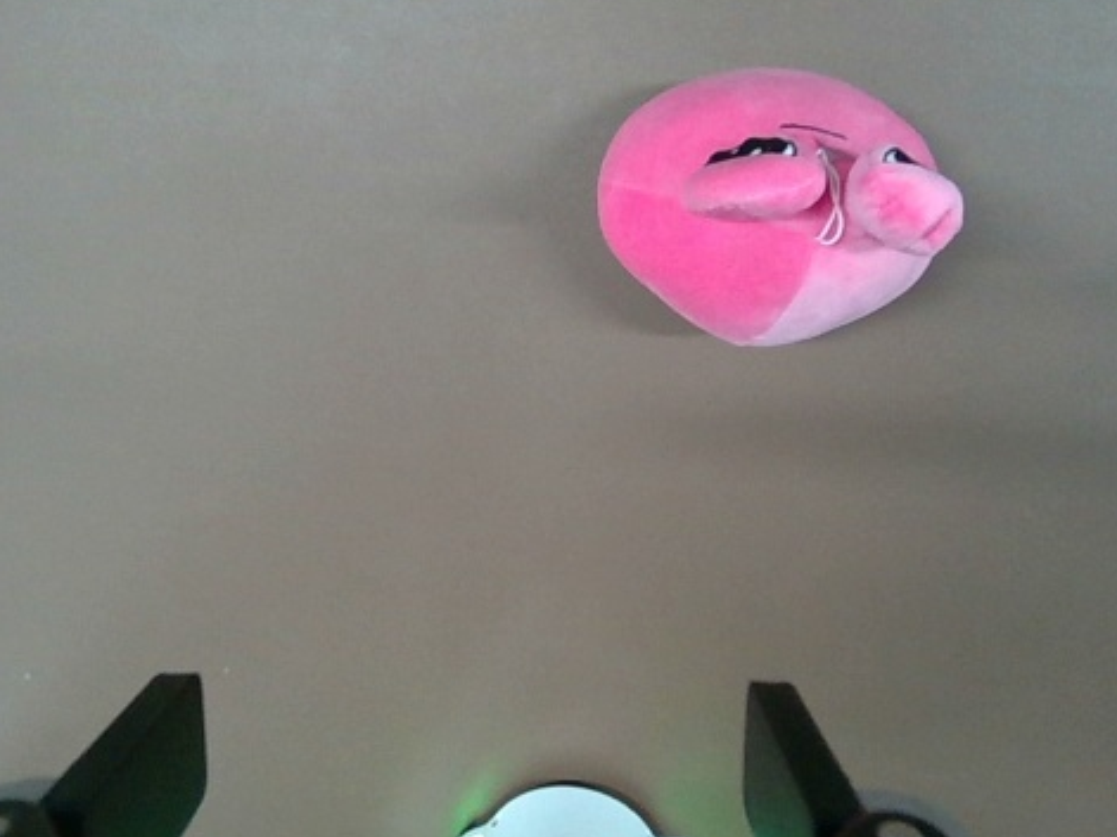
the pink toy at (771,197) depth from viewpoint	39 cm
width of the pink toy at (771,197) in scene	16 cm
